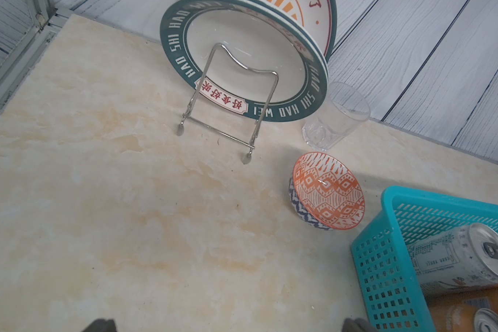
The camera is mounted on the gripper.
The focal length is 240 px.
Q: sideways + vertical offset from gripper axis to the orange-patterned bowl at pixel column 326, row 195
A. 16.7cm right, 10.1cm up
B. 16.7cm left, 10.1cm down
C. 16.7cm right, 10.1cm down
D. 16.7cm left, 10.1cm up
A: C. 16.7cm right, 10.1cm down
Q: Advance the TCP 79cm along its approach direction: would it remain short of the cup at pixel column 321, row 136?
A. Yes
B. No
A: B. No
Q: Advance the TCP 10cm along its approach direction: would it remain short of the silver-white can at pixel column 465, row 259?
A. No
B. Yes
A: B. Yes
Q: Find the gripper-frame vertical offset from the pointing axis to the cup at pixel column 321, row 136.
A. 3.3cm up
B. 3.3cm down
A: B. 3.3cm down
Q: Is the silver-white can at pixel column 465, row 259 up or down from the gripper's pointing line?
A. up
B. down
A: B. down
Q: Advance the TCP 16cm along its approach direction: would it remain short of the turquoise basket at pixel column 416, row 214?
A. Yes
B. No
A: A. Yes
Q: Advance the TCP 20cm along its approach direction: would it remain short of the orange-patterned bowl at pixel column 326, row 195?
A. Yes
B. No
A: A. Yes
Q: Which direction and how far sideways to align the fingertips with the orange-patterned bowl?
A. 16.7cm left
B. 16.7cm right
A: B. 16.7cm right
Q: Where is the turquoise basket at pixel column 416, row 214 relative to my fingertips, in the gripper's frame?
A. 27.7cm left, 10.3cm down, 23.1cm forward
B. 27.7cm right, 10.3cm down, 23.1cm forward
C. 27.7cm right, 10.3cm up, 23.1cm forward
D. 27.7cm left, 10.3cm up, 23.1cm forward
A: B. 27.7cm right, 10.3cm down, 23.1cm forward
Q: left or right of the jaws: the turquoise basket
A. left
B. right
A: B. right
